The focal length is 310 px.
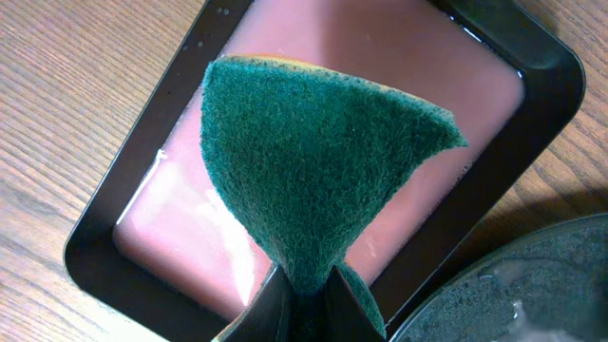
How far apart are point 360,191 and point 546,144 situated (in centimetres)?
14.4

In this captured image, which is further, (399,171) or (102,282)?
(102,282)

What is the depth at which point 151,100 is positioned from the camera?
164 millimetres

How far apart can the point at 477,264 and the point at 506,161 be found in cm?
7.8

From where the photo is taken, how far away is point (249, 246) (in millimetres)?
221

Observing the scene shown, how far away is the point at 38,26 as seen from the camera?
196 millimetres

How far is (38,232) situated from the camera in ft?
0.74

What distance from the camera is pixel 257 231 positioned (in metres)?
0.08

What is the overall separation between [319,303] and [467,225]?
13.2 centimetres

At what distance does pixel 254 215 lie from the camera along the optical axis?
8.3cm

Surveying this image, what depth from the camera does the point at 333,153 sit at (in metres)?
0.08

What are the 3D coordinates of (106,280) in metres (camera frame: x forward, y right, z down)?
(0.200, -0.131, 0.072)

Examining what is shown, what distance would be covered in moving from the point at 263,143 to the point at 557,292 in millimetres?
259

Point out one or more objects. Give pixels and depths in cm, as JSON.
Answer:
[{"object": "green sponge", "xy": [313, 162], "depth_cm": 7.7}, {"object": "red tray", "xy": [381, 57], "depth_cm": 19.2}]

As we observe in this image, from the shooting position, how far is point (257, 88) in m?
0.08

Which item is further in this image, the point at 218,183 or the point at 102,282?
the point at 102,282

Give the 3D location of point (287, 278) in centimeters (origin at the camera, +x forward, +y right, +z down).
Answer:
(8.0, -0.5, 2.8)

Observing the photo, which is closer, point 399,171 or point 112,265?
point 399,171
